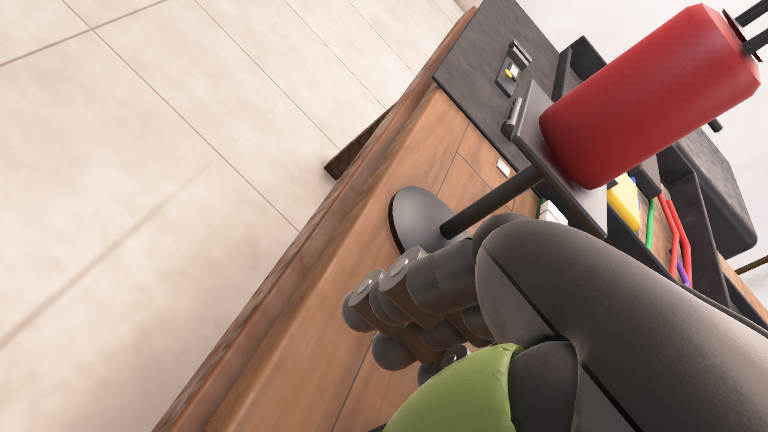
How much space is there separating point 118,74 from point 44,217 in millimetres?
495

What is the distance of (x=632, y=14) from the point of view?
353.6 centimetres

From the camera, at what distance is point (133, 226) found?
4.503ft

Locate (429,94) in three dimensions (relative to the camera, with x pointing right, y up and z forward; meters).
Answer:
(0.076, 0.202, 1.020)

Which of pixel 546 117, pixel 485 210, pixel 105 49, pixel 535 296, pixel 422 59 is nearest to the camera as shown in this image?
pixel 535 296

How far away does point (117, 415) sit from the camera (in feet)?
3.741

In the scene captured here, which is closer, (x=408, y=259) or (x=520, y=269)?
(x=520, y=269)

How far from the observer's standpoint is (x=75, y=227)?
4.182 ft

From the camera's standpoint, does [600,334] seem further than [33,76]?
No

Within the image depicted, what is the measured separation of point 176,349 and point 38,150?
20.28 inches

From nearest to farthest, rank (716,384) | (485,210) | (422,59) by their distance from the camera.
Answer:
(716,384) → (485,210) → (422,59)

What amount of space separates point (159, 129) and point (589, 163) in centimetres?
125.8

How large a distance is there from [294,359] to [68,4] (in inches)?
57.15

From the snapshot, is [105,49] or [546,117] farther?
[105,49]

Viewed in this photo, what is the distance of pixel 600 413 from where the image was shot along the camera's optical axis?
0.245 ft

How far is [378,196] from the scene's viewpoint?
72.7cm

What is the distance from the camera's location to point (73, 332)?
3.813 ft

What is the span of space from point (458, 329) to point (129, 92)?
1.575 m

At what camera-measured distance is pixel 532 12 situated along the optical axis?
3.688m

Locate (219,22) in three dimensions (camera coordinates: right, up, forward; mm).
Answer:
(-532, 626, 1989)

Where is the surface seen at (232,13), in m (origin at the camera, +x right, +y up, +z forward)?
(-0.509, 0.681, 2.066)

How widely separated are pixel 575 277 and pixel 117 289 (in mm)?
1314

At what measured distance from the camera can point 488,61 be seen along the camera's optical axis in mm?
1233
